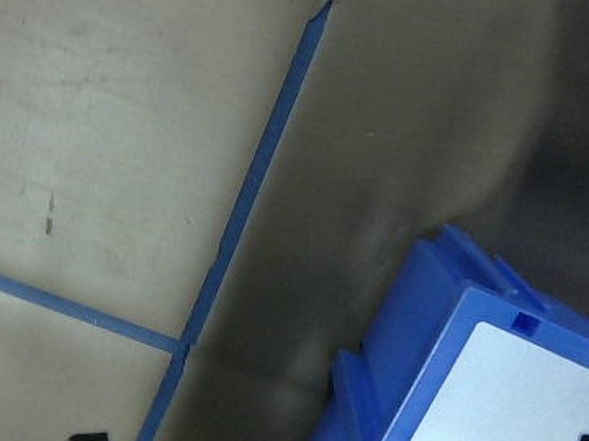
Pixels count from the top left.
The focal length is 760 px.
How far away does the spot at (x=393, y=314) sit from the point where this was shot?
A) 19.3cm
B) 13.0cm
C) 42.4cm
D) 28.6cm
C
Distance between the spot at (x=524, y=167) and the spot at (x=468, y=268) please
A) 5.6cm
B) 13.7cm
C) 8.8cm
C
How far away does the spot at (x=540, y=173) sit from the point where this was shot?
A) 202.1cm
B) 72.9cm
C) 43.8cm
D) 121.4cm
C
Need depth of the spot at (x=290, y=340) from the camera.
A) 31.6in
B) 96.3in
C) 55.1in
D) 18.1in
D
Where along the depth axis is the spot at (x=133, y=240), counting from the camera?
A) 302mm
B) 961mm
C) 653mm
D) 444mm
D
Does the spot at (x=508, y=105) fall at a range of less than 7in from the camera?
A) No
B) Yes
A
